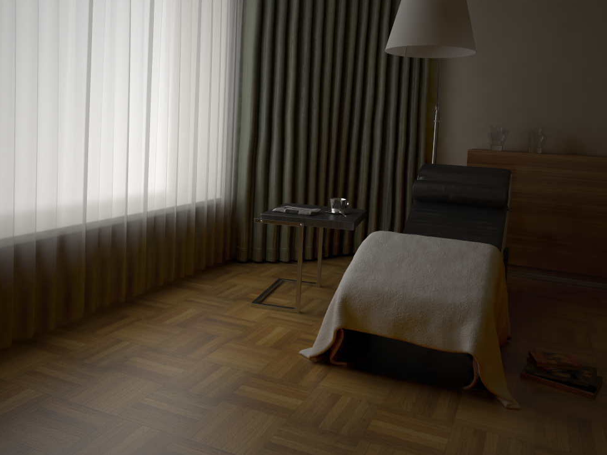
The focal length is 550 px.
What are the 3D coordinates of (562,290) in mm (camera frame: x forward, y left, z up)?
(3783, -1739, -416)

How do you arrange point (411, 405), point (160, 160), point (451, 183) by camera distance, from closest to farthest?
point (411, 405), point (160, 160), point (451, 183)

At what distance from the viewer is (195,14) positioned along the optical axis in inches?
127

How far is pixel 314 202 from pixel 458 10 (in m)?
1.89

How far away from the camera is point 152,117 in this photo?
3012 millimetres

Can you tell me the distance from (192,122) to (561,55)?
111 inches

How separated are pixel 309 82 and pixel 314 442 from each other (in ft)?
9.04

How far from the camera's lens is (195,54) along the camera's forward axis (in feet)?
10.8

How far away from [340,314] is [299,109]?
6.73 ft

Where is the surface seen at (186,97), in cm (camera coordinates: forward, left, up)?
(325, 70, 78)

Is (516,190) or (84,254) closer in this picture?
(84,254)

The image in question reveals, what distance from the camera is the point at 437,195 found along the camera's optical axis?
3441mm

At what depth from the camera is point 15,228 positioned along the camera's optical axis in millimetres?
2311

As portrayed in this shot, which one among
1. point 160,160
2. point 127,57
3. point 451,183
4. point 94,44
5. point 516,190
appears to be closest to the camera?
point 94,44

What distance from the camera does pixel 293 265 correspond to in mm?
4037

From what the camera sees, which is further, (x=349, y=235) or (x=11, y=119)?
(x=349, y=235)

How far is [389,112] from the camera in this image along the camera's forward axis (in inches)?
168

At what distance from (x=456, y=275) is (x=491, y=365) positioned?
0.37 m

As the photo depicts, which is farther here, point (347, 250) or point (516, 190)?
point (347, 250)

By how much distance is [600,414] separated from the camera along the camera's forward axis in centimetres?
214

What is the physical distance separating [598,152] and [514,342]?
6.85 feet

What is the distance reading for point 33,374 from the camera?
2.19 m

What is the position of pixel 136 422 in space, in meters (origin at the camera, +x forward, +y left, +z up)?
(1.90, 0.55, -0.64)
